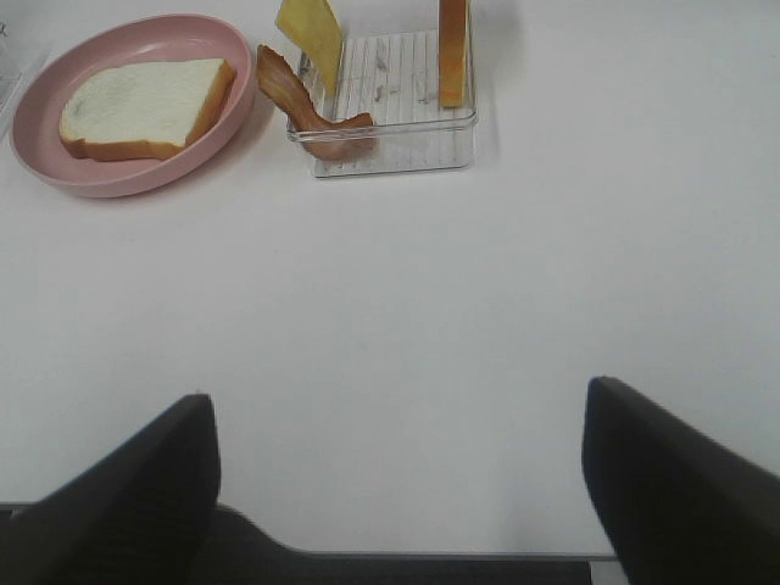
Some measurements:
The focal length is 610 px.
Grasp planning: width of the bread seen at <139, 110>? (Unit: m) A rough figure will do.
Somewhere near 0.13 meters.
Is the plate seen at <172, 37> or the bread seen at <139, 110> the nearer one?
The bread, I think.
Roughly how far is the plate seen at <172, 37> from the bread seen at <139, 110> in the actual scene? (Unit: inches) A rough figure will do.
5 inches
